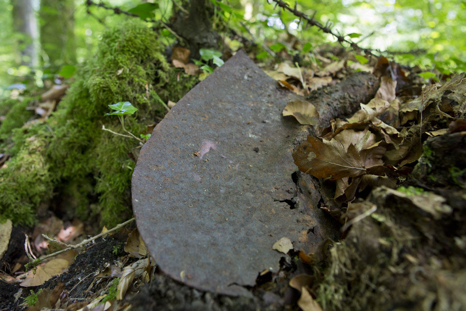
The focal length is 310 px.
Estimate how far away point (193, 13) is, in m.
0.499
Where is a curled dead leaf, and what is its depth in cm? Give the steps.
Pixel: (302, 112)
Edges: (286, 106), (318, 118)
Apparent size = sqrt((318 - 286)**2 + (118 - 106)**2) = 34 px
Real size ~ 4.3 cm
Depth = focal length * real size / apparent size = 310 * 4.3 / 34 = 39.2 cm
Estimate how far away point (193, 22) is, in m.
0.505
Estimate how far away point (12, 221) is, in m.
0.448
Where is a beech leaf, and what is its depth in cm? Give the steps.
Pixel: (328, 159)
Edges: (293, 153), (364, 166)
Apparent size = sqrt((364 - 293)**2 + (166 - 153)**2) = 72 px
Real size ~ 7.3 cm
Depth = focal length * real size / apparent size = 310 * 7.3 / 72 = 31.4 cm
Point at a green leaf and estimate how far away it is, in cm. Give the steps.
Pixel: (122, 108)
Edges: (105, 113), (136, 108)
Apparent size = sqrt((136 - 105)**2 + (113 - 108)**2) = 31 px
Real size ~ 3.9 cm
Depth = focal length * real size / apparent size = 310 * 3.9 / 31 = 39.0 cm
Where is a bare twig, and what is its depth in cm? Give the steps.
Pixel: (79, 244)
Edges: (28, 257), (133, 221)
Apparent size = sqrt((133 - 28)**2 + (257 - 221)**2) = 111 px
Real size ~ 12.1 cm
Depth = focal length * real size / apparent size = 310 * 12.1 / 111 = 33.8 cm
